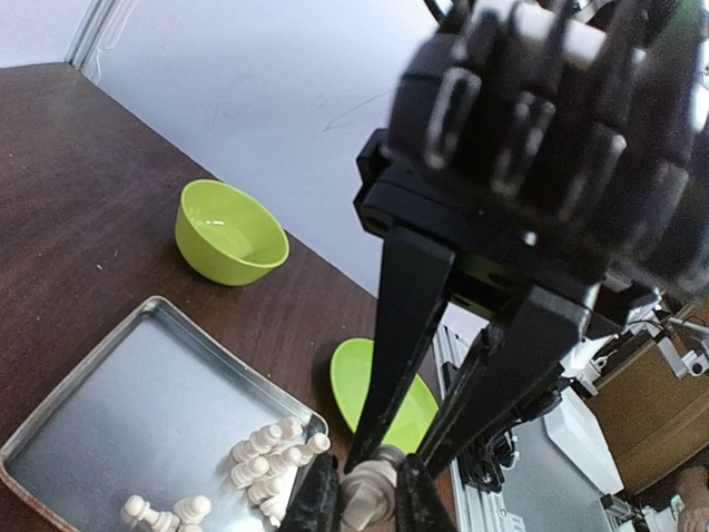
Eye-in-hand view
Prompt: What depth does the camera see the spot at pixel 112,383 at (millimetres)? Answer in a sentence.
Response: The spot at pixel 112,383 has a depth from the camera of 191 millimetres.

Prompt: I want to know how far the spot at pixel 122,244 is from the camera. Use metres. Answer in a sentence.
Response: The range from the camera to the spot at pixel 122,244 is 0.273 metres.

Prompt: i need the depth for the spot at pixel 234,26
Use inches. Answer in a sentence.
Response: The estimated depth of the spot at pixel 234,26 from the camera is 16.9 inches.

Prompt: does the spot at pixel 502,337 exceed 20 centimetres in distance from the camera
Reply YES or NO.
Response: NO

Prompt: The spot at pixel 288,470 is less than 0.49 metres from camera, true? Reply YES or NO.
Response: YES

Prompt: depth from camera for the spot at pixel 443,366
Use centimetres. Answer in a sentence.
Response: The range from the camera to the spot at pixel 443,366 is 50.8 centimetres.

